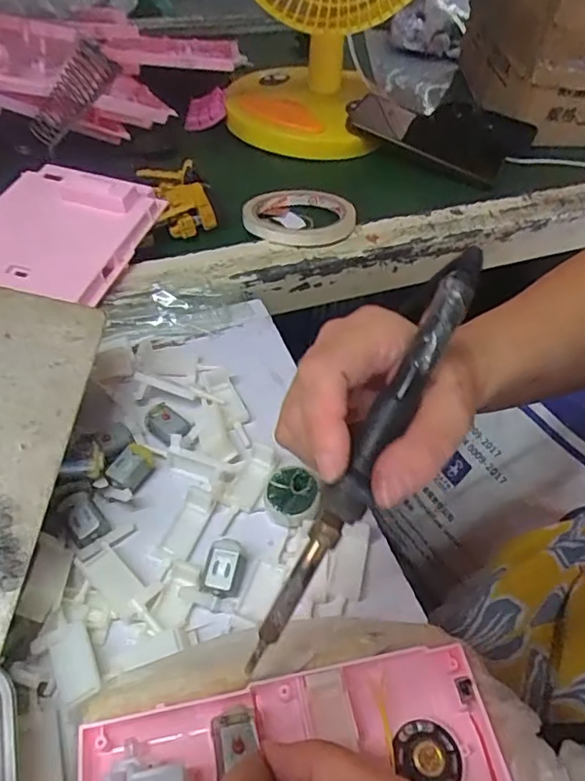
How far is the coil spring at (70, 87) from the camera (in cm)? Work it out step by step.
Edge pixels: (100, 47), (43, 144)
Physical span ≈ 9.9 cm
Span in pixels = √((100 - 43)² + (144 - 47)²) = 113 px
Focal length ≈ 570 px
Depth = focal length × physical span / span in pixels = 570 × 9.9 / 113 = 49.9 cm
